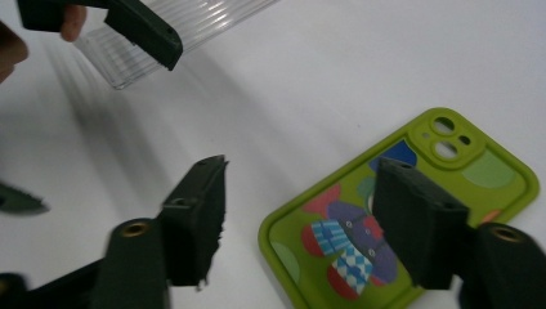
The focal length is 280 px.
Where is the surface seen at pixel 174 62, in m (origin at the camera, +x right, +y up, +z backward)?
(-0.056, 0.053, -0.158)

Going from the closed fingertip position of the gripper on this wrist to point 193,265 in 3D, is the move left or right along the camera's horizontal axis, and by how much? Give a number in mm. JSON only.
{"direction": "left", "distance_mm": 28}

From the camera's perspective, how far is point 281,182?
0.18 meters

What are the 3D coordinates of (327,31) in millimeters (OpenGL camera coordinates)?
(48, 108, -244)

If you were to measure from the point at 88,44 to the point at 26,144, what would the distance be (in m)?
0.12

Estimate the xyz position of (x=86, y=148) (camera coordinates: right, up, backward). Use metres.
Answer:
(-0.143, 0.005, -0.214)

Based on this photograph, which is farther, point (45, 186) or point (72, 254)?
point (45, 186)

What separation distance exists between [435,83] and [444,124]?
0.04 m

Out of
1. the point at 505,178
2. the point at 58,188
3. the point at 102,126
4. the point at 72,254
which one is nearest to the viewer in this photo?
the point at 505,178

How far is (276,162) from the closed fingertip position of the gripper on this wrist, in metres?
0.08

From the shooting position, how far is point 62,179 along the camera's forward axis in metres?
0.20

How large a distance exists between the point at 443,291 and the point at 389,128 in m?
0.10

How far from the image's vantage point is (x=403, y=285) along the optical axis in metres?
0.14

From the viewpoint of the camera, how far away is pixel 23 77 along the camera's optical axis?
26.4 cm

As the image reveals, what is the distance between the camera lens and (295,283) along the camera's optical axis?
14.2cm

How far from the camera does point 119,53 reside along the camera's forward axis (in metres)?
0.26

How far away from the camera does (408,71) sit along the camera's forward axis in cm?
21.1

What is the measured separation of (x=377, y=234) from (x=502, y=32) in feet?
0.66

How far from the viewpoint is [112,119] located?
22.5 centimetres

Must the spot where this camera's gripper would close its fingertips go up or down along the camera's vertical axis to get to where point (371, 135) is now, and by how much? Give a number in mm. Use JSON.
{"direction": "up", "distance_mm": 21}

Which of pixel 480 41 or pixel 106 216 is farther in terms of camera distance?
pixel 480 41

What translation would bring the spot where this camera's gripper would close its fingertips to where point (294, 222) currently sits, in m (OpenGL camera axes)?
(0.003, -0.029, -0.045)

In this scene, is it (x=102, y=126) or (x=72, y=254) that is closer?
(x=72, y=254)

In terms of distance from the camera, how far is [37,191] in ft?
0.66

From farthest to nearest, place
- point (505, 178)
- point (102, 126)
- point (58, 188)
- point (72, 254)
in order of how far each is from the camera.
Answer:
point (102, 126)
point (58, 188)
point (72, 254)
point (505, 178)

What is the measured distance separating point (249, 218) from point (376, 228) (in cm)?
7.4

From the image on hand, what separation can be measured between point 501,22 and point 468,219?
0.24m
